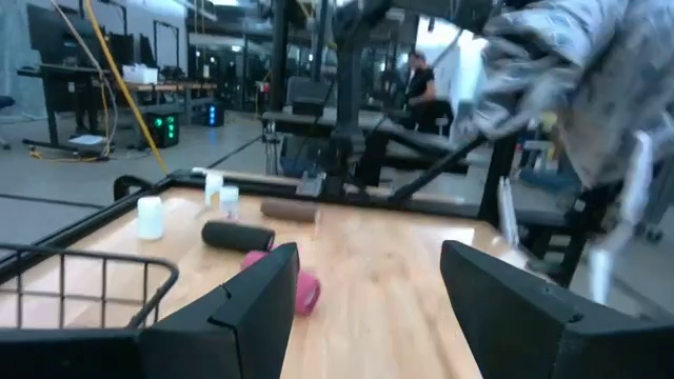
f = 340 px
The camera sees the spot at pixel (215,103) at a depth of 500.0 centimetres.
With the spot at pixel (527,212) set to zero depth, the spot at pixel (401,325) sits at -42.7 centimetres.
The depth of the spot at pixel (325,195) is 77.6 centimetres.
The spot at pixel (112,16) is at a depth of 427.1 centimetres.
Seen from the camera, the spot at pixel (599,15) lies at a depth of 44.1 centimetres.
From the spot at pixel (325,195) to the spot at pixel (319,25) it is 74.0 centimetres.
